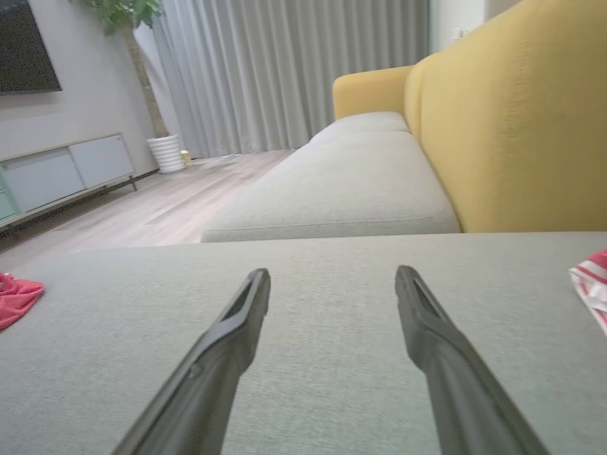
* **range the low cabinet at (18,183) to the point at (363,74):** 2.58 m
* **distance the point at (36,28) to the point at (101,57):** 0.63 m
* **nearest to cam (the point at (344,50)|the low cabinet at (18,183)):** the low cabinet at (18,183)
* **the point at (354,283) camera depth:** 0.31 m
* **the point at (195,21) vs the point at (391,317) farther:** the point at (195,21)
